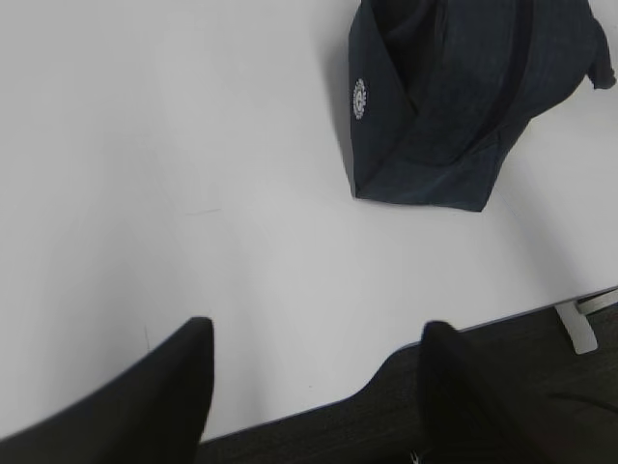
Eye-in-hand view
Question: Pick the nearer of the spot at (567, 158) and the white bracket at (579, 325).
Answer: spot at (567, 158)

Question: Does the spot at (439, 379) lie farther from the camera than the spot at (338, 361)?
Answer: no

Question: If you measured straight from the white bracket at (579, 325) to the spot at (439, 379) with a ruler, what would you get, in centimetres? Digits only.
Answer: 139.4

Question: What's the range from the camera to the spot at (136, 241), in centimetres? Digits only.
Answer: 42.0

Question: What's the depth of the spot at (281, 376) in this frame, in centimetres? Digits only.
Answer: 37.4

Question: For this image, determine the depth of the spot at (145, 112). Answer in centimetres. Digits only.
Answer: 48.6

